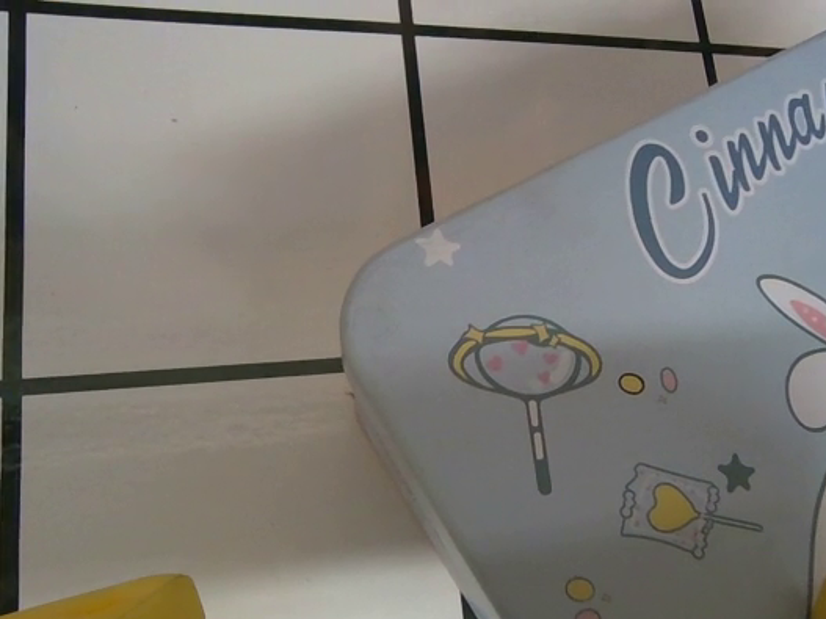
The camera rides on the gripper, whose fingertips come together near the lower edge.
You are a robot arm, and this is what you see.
- pointing at the box at x=627, y=392: required horizontal and vertical move
In cm, please. Digits only. Use signs: + is left and up.
= -1.8, +2.9
- Depth to the box at x=627, y=392, please. In cm, please. Digits only.
= 9.3
